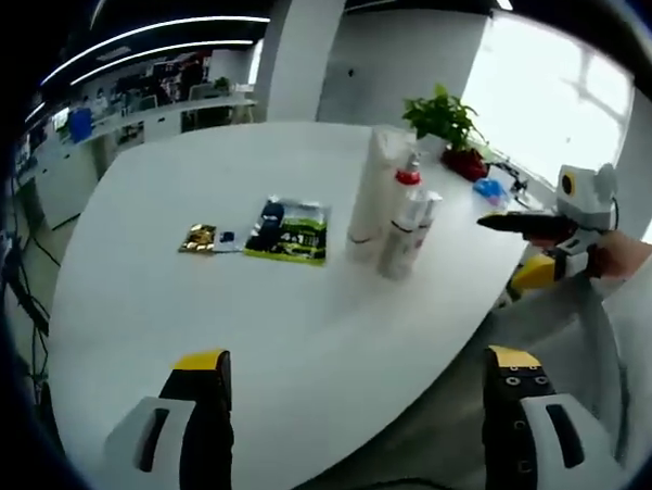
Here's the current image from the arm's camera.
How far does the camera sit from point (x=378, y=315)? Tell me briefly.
Its depth is about 10.1 in.

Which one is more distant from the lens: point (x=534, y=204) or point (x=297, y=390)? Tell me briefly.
Point (x=534, y=204), it's more distant.

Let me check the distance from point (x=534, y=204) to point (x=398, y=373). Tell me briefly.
That's roughly 56.3 in.

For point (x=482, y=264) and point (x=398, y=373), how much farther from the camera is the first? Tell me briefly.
I'd say 6.7 in.

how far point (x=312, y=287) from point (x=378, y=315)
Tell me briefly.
3.4 in

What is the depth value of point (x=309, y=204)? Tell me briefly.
The camera is 16.7 in from point (x=309, y=204).

